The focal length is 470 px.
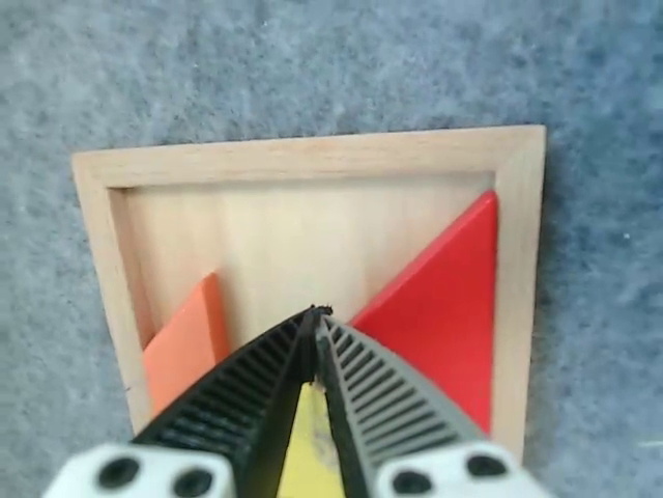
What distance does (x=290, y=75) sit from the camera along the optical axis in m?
0.118

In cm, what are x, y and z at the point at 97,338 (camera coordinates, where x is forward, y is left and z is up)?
(15.8, 7.8, -3.0)

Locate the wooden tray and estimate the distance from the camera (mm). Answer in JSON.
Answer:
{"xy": [312, 156], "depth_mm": 115}

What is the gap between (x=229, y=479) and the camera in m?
0.070

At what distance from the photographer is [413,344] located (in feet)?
0.400

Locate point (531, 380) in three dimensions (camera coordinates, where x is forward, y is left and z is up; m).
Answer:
(0.130, -0.056, -0.036)

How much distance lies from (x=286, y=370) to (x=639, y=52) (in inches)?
4.05

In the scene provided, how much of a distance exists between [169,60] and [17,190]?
0.067 m

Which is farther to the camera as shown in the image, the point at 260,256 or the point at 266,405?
the point at 260,256

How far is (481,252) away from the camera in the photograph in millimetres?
112

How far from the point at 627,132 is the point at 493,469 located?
8.1cm

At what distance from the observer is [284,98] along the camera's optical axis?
12.0 cm

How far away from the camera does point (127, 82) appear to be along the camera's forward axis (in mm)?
128

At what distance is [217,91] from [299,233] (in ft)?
0.142

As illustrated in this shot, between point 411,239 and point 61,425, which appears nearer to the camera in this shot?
point 411,239

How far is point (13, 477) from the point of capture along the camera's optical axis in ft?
0.623

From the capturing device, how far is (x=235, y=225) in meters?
0.132

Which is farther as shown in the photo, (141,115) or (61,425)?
(61,425)
